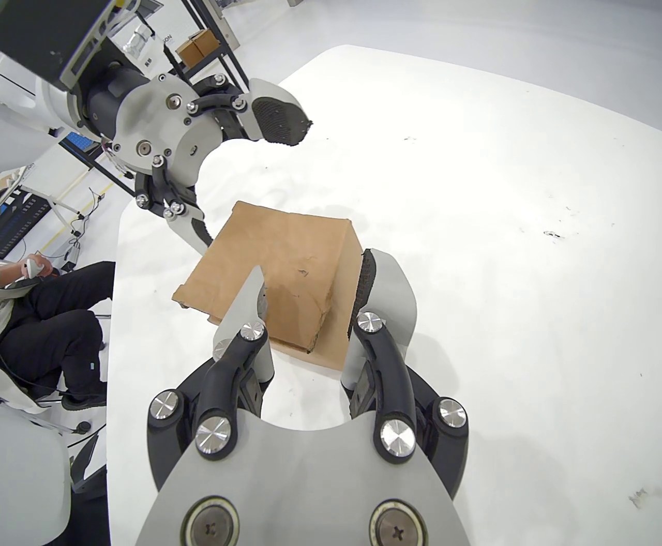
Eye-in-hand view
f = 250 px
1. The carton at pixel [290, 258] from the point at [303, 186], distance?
20.0 cm
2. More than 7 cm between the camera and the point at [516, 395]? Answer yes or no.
yes
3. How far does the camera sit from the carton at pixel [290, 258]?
13.8 cm
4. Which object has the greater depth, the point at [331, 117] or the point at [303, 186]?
the point at [331, 117]
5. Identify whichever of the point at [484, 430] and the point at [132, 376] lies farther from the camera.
the point at [132, 376]
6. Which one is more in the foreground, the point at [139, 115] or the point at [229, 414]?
the point at [229, 414]
